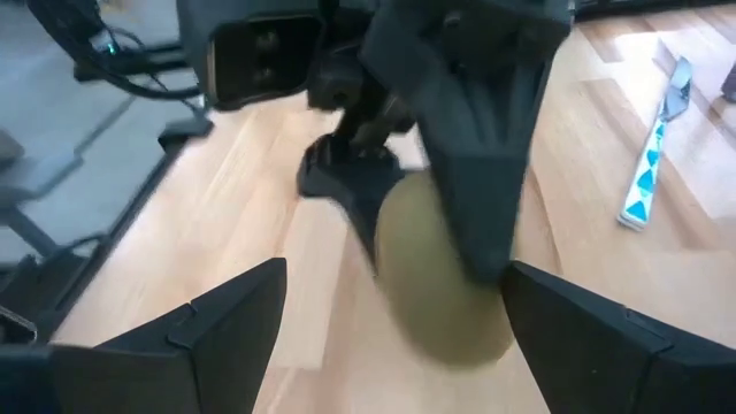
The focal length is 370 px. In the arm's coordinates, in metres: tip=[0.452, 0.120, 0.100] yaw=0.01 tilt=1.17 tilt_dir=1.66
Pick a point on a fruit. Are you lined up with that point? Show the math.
Fruit: pixel (443, 292)
Going straight down, the gripper lands at: (403, 282)
Error right in the image: about 0.011 m
Error up in the image: about -0.005 m
Image right, in the arm's axes = (cos(yaw), sin(yaw)) = (cos(0.01), sin(0.01)) = (1.000, 0.010)
Image up, in the arm's axes = (-sin(yaw), cos(yaw)) = (-0.010, 1.000)
Move = error right * image right + error up * image up = 0.011 * (1.000, 0.010) + (-0.005) * (-0.010, 1.000) = (0.011, -0.005) m
Target = tip + move = (0.452, 0.120) + (0.011, -0.005) = (0.463, 0.115) m
Distance to move = sqrt(0.011^2 + (-0.005)^2) = 0.012 m
Lined up (within 0.02 m)? 0.012 < 0.02, so yes
